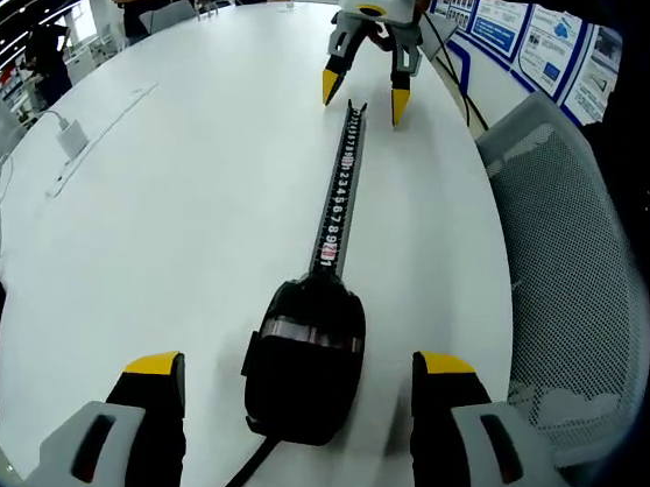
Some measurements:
Operator: distance from camera to the surface at <252, 414> (mm)? A rough figure will do. Say it as you would aloud.
Robot: Seventy-three millimetres.
Operator: distance from camera to the surface at <141, 90> (mm)? A rough figure will do. Say it as you would aloud.
Robot: Three hundred eleven millimetres.
Operator: distance from camera to the surface at <223, 367> (mm)? A rough figure will do. Say it as you would aloud.
Robot: One hundred forty-two millimetres.
Operator: distance from camera to the surface at <174, 390> (mm)? A rough figure will do. Say it as you would aloud.
Robot: Sixty-six millimetres.
